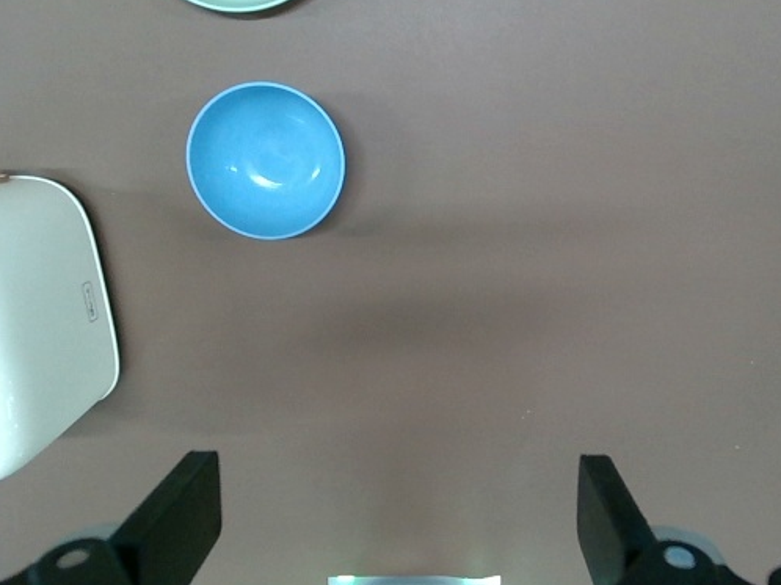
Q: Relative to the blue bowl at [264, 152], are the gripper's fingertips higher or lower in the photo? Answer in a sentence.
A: In the photo, the gripper's fingertips appear lower than the blue bowl at [264, 152].
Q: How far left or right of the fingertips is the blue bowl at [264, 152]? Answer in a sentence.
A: That's 153 mm left.
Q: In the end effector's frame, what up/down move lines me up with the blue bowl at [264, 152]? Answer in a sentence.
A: Shift 105 mm up.
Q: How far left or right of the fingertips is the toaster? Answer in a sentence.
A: That's 311 mm left.
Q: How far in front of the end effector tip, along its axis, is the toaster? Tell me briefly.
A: Roughly 298 mm.
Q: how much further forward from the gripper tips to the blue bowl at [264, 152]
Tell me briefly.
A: About 404 mm, forward only.
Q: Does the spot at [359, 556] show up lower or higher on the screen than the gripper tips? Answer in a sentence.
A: In the photo, the spot at [359, 556] appears lower than the gripper tips.
